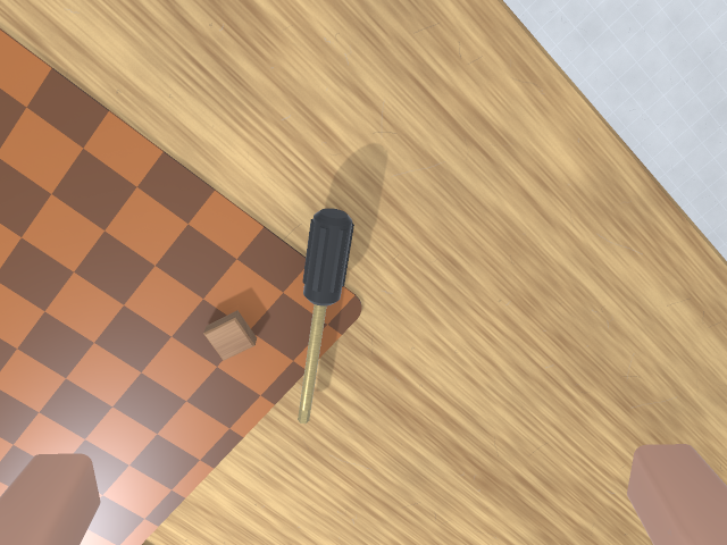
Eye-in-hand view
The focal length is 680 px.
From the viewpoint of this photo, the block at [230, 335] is 38.3 centimeters away.
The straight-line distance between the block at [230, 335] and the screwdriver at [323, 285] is 6.5 centimeters.
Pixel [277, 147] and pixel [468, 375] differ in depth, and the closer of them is pixel [277, 147].
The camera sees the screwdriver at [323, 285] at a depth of 35.9 centimeters.
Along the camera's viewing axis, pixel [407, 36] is 32.9 centimeters out.
